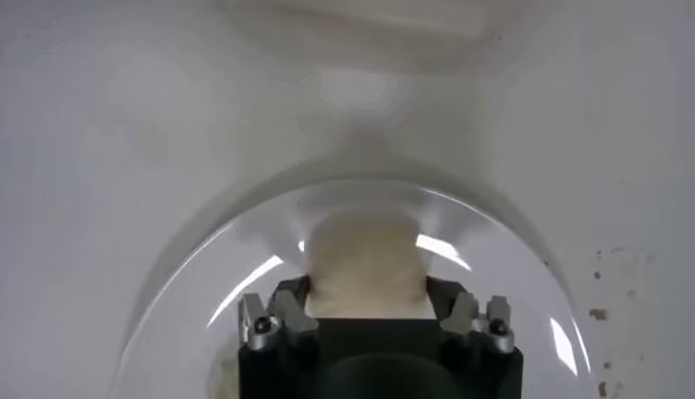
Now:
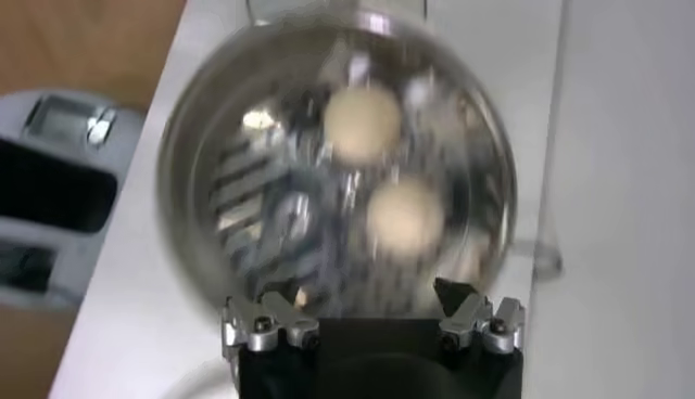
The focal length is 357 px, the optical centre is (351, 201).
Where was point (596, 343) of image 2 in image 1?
out of view
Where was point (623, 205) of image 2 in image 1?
out of view
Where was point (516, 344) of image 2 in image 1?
on the gripper
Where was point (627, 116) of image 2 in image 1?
out of view
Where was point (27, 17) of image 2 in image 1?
out of view
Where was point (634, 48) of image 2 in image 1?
out of view
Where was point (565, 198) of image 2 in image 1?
out of view
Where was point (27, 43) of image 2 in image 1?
out of view
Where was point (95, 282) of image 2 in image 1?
out of view
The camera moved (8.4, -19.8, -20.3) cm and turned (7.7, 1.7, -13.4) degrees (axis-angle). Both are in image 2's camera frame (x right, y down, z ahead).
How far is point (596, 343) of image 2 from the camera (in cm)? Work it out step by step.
In image 1: out of view, so can't triangulate
Depth ≈ 49.6 cm
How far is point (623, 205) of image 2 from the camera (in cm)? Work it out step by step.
In image 1: out of view, so can't triangulate
Depth ≈ 52.0 cm
